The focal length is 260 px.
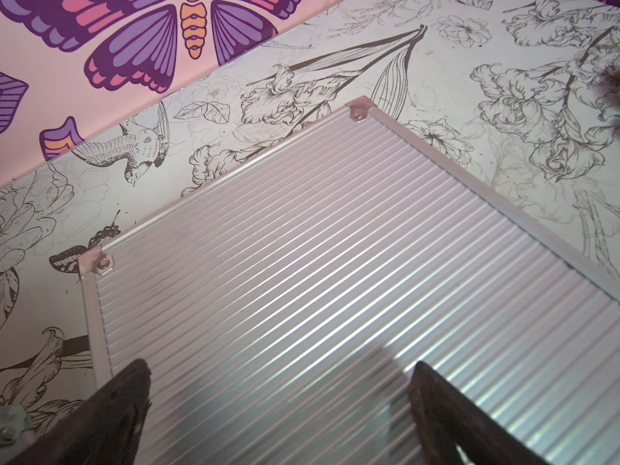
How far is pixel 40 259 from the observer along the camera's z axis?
0.200 m

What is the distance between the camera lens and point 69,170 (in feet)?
0.800

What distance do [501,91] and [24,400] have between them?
0.466 meters

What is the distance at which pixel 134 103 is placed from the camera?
302mm

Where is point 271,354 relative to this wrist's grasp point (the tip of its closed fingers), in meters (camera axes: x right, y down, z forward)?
(-0.005, -0.001, 0.013)

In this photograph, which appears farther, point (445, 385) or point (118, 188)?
point (118, 188)

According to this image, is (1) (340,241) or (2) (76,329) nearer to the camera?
(1) (340,241)

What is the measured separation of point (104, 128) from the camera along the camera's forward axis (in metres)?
0.288

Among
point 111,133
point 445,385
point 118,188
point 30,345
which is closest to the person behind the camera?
point 445,385

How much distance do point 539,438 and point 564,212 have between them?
182mm

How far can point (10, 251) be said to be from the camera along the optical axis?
0.204 m

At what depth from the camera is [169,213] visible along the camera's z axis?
144mm

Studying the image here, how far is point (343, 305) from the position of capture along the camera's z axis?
0.118 m

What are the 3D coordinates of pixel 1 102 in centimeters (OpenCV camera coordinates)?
(-30.7, -12.1, 22.2)

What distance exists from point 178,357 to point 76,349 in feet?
0.431

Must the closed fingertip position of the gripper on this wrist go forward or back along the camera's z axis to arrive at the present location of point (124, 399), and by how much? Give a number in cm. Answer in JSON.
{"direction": "back", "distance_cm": 2.3}

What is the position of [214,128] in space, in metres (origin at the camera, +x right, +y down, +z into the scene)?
(-0.103, -0.104, 0.267)

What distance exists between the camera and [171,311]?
11.7cm

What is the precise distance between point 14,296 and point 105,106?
0.215 meters

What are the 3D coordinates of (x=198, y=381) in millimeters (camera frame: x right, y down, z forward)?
(-46, 57, 104)

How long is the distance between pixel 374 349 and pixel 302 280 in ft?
0.131

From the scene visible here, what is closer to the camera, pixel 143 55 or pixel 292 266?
pixel 292 266

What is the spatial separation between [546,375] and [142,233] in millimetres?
189

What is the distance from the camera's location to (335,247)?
131 millimetres

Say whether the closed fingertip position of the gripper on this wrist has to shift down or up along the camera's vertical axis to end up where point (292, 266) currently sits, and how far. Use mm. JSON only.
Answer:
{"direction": "up", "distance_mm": 34}

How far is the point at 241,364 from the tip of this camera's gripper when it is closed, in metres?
0.021

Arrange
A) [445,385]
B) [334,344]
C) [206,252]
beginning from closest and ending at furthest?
[445,385]
[334,344]
[206,252]
